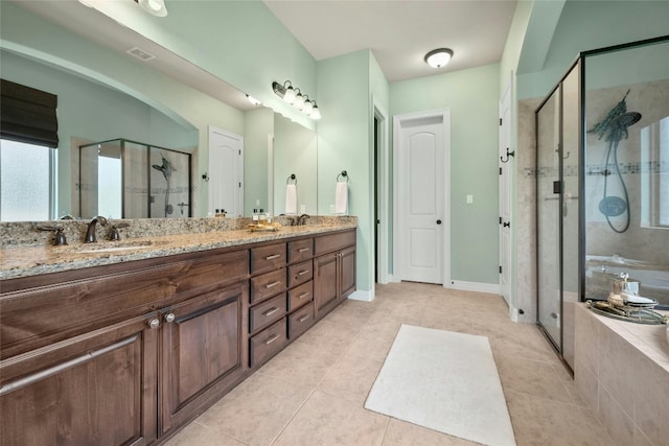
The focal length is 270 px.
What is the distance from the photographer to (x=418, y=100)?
378cm

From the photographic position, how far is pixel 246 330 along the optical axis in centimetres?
154

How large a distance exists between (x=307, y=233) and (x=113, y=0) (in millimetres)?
1726

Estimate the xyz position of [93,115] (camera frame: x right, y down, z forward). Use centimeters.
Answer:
(-120, -54, 136)

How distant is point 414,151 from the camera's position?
3871 mm

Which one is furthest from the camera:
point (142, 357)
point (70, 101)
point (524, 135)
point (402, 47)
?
point (402, 47)

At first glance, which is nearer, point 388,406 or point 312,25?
point 388,406

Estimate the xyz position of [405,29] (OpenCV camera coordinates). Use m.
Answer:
(0.72, -1.97, 2.77)

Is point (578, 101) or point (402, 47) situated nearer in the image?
point (578, 101)

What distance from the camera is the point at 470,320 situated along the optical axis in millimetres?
2557

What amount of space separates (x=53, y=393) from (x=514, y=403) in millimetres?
1935

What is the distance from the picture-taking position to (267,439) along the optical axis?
47.8 inches

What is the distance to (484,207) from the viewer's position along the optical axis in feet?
11.4

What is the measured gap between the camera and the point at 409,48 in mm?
3082

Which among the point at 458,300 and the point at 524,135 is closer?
the point at 524,135

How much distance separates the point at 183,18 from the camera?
1.78 meters

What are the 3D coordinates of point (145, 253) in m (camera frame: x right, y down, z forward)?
(-0.70, 0.11, 1.01)

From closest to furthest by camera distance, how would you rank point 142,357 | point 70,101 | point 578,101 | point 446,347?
point 142,357
point 70,101
point 578,101
point 446,347

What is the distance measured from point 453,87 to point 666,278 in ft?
9.35

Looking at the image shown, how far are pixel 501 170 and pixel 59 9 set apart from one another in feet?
12.6

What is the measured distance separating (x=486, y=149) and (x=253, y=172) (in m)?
2.88

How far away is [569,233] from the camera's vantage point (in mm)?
1923

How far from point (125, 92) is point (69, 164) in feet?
1.67
